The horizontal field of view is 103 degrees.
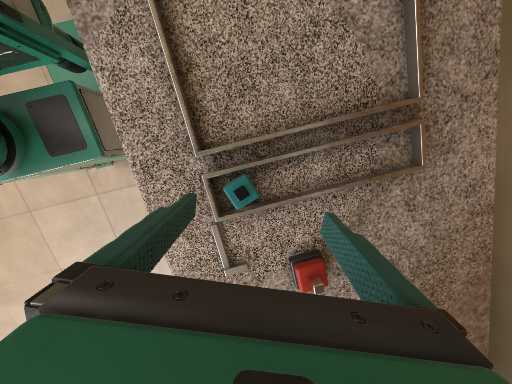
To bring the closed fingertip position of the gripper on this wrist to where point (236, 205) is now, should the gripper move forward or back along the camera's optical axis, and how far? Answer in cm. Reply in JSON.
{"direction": "forward", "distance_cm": 26.3}

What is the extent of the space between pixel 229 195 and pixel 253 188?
57 millimetres

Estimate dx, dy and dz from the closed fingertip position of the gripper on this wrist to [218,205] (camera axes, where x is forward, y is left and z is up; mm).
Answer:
(305, 98, -12)

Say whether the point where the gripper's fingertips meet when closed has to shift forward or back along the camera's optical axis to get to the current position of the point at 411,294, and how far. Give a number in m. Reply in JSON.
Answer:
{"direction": "back", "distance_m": 0.109}

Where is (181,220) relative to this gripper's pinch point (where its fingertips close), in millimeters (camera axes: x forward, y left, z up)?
(-43, 64, -1)

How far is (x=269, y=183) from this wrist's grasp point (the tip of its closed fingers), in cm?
30.9

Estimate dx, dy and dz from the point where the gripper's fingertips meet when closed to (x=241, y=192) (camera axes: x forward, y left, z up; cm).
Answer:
(25.0, 3.6, 2.1)

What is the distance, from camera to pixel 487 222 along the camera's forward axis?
59.2cm

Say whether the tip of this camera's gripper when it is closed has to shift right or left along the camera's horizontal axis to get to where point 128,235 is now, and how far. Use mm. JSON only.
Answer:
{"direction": "left", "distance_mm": 75}

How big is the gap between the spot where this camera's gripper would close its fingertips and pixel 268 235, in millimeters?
349

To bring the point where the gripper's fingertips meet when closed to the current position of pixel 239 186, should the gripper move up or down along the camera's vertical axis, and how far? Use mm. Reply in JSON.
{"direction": "up", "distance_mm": 35}

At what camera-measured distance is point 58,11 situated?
112.1 cm

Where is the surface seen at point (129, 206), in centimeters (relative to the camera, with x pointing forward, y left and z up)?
(138.6, 85.9, -9.8)

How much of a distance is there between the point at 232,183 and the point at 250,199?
0.181 ft

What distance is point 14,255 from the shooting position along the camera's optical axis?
139.2 centimetres

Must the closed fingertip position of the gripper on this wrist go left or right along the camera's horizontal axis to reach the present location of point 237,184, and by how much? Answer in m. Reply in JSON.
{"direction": "left", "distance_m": 0.045}

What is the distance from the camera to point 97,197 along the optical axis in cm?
135.5

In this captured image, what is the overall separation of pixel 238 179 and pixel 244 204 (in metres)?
0.060

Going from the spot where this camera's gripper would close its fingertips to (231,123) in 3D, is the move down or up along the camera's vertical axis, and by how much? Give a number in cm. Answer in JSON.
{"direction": "up", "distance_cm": 18.1}

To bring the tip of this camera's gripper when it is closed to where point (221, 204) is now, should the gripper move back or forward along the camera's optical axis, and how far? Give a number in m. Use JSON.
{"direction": "forward", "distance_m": 0.306}
